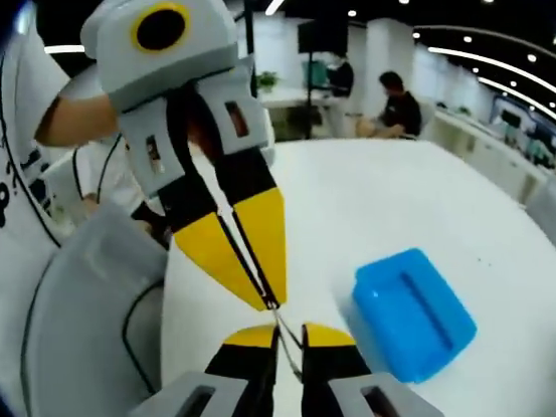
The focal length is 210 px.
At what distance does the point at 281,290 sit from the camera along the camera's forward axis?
0.312 ft

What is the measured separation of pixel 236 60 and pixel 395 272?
1.080 feet

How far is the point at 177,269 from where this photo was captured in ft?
1.051

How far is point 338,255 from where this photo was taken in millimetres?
336

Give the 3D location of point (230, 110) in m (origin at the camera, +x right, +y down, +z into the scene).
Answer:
(-0.024, -0.050, 0.099)

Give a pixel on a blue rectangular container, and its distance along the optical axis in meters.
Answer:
(416, 315), 0.229 meters

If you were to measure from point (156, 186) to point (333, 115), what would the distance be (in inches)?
94.20

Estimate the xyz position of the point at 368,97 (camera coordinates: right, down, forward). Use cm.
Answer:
(167.5, -212.1, 338.0)

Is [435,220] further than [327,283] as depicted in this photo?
Yes

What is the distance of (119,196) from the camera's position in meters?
0.780

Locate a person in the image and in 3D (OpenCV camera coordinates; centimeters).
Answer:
(398, 109), at (107.9, -92.5, 155.9)

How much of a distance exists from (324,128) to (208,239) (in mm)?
2371

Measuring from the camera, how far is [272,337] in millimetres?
83

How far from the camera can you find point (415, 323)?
8.66 inches

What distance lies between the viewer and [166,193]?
0.088 m

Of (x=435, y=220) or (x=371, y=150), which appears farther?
(x=371, y=150)

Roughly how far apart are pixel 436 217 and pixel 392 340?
0.361m

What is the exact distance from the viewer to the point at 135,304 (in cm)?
24.6

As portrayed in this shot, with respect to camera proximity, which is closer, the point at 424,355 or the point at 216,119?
the point at 216,119
